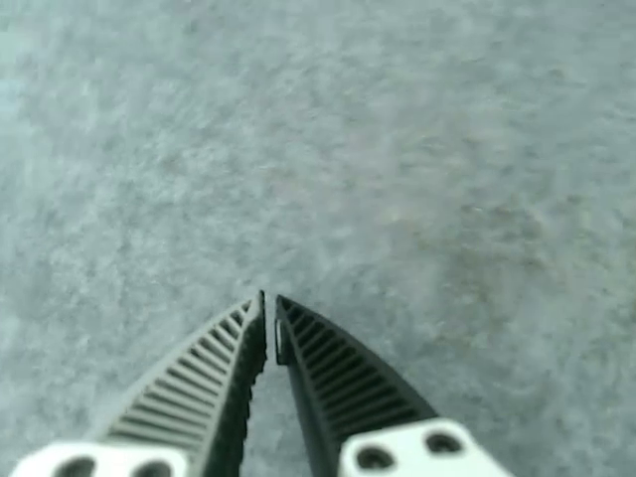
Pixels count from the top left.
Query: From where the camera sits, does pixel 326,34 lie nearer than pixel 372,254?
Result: no
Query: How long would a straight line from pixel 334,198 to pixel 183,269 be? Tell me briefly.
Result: approx 0.066m
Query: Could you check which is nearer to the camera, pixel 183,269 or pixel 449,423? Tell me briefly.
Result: Pixel 449,423 is closer.
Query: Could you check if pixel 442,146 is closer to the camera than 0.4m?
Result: yes
